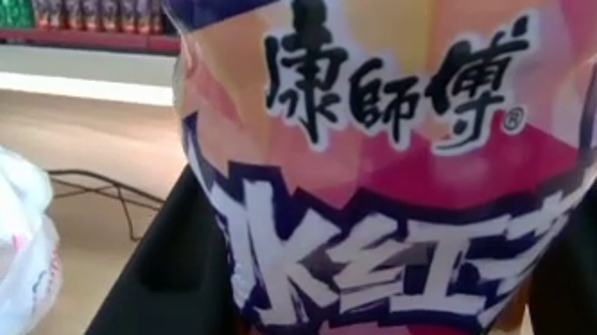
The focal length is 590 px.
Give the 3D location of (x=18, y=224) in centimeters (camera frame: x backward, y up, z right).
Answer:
(-54.0, -5.0, -24.5)

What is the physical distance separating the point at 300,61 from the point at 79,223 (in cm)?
70.5

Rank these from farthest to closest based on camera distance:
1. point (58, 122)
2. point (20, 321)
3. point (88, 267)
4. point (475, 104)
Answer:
1. point (58, 122)
2. point (88, 267)
3. point (20, 321)
4. point (475, 104)

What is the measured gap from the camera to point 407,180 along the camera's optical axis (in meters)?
0.064

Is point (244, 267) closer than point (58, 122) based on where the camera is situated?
Yes

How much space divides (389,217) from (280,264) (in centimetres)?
1.6

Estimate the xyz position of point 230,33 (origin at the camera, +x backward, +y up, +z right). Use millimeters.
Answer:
(-60, 14, -7)

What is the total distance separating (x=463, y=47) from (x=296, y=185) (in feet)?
0.078

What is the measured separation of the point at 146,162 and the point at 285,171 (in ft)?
2.341

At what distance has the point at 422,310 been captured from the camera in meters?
0.076

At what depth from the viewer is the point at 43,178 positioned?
549mm

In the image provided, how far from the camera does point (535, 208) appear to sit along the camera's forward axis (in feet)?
0.226

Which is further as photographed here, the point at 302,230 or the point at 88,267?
the point at 88,267

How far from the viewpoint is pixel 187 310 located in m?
0.077

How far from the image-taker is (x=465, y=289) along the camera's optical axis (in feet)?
0.247

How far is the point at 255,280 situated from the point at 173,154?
0.673 metres

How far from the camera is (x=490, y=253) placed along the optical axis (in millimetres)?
72

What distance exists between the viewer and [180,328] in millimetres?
75

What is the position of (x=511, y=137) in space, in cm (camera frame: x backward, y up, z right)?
(-6.3, 0.3, 2.3)

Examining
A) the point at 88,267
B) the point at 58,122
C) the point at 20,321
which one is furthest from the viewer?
the point at 58,122

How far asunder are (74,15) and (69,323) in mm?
1811

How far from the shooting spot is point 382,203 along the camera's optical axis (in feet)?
0.218

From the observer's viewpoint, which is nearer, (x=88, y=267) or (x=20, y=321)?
(x=20, y=321)
